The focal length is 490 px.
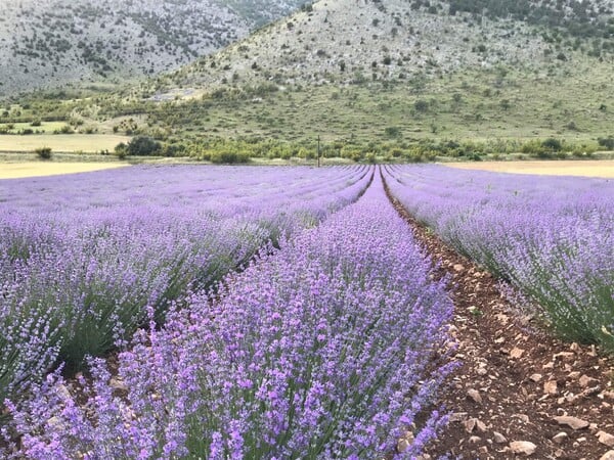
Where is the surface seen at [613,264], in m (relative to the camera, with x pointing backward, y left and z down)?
(-3.12, -1.95, 0.22)

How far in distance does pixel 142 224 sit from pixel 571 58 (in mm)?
61490

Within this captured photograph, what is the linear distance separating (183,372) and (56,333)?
62.8 inches

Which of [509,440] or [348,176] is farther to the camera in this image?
[348,176]

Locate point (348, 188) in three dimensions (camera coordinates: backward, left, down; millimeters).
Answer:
(-12609, -1067, -1067)

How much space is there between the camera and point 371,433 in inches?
52.9

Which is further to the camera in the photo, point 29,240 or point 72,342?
point 29,240

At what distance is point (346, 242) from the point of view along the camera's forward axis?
371 centimetres

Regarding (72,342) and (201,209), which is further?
(201,209)

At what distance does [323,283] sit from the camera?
8.46 ft

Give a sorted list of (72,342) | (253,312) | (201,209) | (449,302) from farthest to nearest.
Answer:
1. (201,209)
2. (449,302)
3. (72,342)
4. (253,312)

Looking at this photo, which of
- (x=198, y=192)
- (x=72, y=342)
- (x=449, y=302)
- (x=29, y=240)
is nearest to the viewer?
(x=72, y=342)

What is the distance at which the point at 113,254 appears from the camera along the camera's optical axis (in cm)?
369

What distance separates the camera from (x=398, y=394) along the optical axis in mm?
1438

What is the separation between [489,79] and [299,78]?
67.6 ft

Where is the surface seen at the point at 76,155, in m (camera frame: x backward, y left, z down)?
(-32.94, 15.51, -4.99)

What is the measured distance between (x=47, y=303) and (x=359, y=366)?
1.81m

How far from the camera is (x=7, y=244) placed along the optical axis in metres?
4.14

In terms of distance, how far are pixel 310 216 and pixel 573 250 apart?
3797 mm

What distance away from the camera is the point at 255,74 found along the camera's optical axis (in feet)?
189

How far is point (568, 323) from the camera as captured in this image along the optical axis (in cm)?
337

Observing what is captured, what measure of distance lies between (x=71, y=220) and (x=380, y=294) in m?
3.71

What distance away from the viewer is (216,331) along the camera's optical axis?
1.97 metres
